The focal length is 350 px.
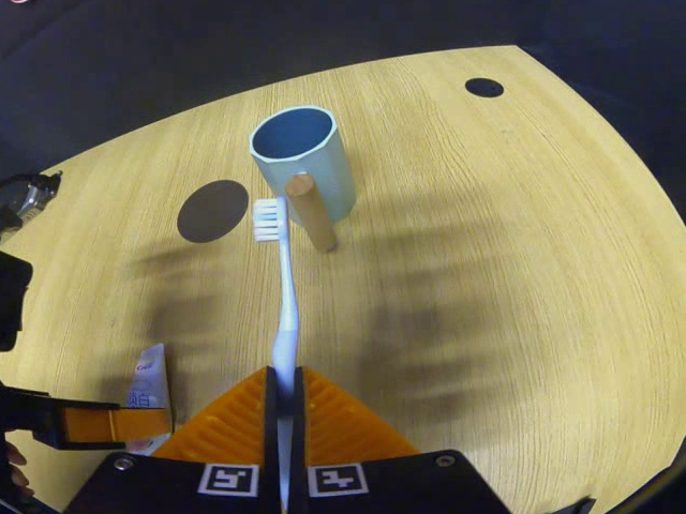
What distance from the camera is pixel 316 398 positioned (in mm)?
122

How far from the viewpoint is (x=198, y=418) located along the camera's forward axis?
0.326 ft

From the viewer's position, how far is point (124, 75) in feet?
1.343

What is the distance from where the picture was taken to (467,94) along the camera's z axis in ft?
1.273

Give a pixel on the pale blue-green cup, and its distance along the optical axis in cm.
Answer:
(300, 161), 25.0 cm

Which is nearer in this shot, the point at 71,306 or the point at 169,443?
the point at 169,443

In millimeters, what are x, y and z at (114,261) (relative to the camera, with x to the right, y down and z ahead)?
(-283, 12, 364)

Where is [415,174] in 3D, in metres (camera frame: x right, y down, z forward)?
(0.076, -0.093, 0.338)

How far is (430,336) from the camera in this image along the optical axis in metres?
0.252

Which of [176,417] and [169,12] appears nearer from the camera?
[176,417]

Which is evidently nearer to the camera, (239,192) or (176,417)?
(176,417)

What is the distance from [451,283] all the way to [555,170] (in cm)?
18.5

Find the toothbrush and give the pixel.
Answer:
[287,311]

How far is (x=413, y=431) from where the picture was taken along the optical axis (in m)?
0.215

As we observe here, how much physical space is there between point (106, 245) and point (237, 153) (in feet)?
0.754

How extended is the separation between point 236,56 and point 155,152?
0.729 ft

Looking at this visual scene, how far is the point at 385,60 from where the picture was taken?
1.536 ft

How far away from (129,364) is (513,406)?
1.132ft

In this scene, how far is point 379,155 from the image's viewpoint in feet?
1.189
